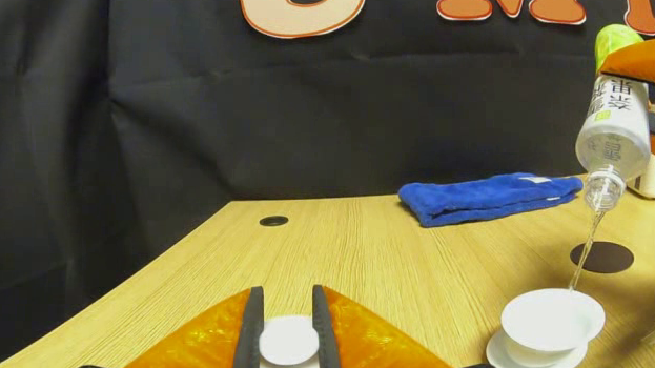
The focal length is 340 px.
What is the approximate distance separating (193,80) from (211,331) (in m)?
0.704

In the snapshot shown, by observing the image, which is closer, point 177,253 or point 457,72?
point 177,253

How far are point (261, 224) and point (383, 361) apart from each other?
56.8 centimetres

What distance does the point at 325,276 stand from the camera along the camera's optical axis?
433 mm

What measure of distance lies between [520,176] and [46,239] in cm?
94.7

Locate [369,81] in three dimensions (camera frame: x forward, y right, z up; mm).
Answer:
(660, 91, 237)

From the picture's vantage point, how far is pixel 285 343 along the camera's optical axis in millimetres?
105

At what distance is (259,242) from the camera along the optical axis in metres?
0.555

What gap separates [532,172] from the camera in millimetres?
689

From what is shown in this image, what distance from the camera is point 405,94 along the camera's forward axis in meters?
0.662

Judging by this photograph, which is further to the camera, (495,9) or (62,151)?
(495,9)

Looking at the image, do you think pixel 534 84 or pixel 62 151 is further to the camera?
pixel 534 84

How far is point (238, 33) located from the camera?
0.641 metres

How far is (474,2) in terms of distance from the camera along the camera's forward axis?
1.834 feet

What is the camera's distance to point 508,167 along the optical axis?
2.275 ft

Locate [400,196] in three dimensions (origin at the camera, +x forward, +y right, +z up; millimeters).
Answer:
(689, 151, -30)

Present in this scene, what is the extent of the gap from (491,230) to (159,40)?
808 mm
